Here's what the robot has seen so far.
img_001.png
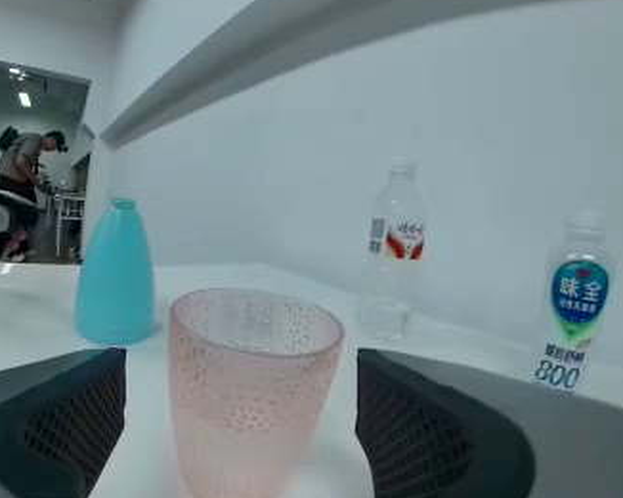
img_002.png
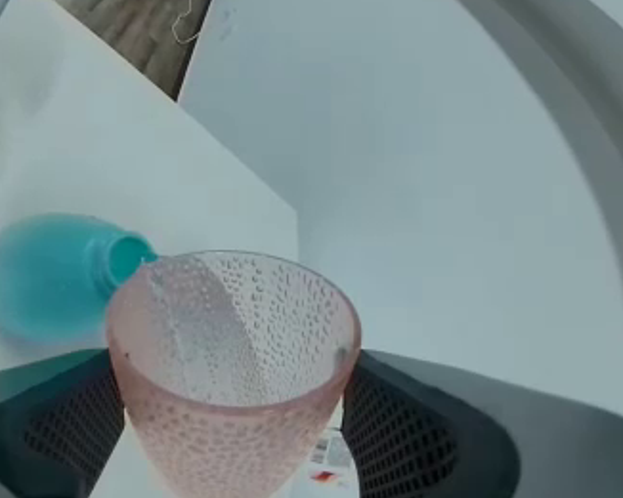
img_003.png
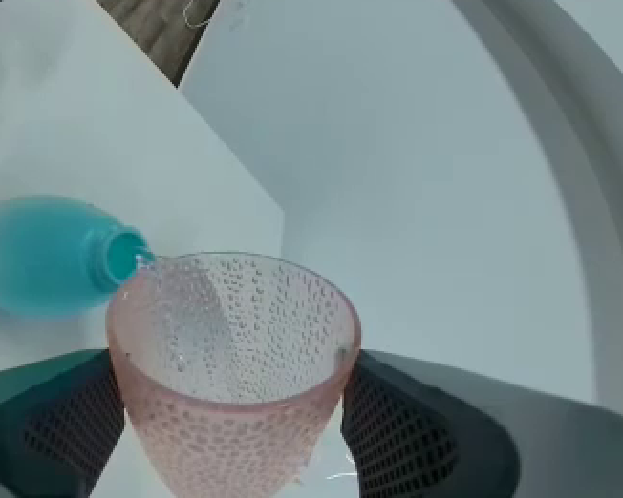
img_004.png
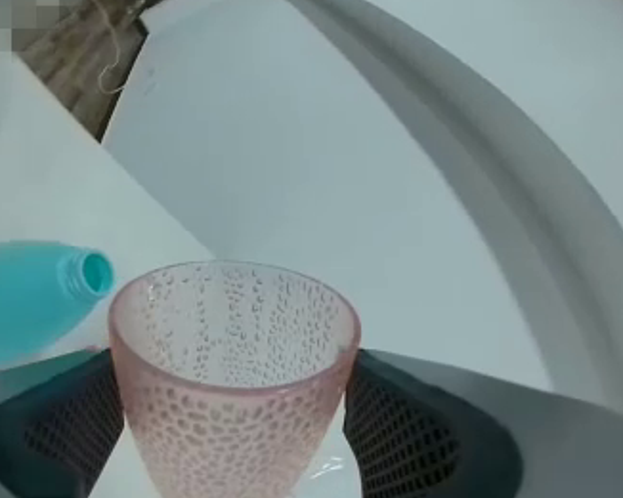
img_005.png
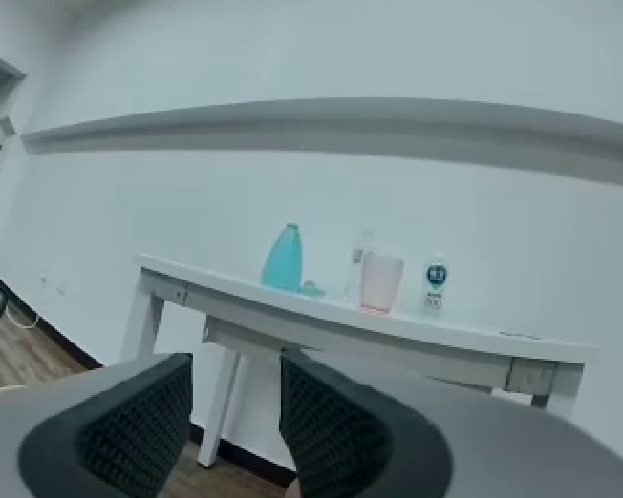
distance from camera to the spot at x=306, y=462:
9.8 centimetres
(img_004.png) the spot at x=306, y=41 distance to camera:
111.0 centimetres
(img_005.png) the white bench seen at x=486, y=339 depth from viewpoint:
37.3 centimetres
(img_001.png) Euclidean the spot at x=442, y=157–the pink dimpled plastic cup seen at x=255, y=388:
52.1 centimetres
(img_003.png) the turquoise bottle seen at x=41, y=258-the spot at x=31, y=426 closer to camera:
the spot at x=31, y=426
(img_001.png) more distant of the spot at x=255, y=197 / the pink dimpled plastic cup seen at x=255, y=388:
the spot at x=255, y=197
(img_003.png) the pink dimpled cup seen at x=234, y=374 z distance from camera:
11.2 centimetres
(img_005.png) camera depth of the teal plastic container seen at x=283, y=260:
58.1 centimetres
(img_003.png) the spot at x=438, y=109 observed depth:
64.3 centimetres
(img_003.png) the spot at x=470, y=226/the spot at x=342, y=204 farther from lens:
the spot at x=342, y=204
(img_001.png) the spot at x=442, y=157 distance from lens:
49.9 centimetres
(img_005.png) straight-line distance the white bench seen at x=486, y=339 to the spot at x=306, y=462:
36.3 centimetres
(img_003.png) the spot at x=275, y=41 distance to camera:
102.7 centimetres
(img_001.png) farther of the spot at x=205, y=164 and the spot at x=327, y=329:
the spot at x=205, y=164
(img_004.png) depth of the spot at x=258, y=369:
11.1 centimetres
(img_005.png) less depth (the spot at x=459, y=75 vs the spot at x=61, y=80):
the spot at x=459, y=75
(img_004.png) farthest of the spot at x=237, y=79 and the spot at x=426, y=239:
the spot at x=237, y=79
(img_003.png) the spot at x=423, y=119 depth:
64.7 centimetres
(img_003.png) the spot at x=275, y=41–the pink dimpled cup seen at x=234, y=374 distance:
130.4 centimetres
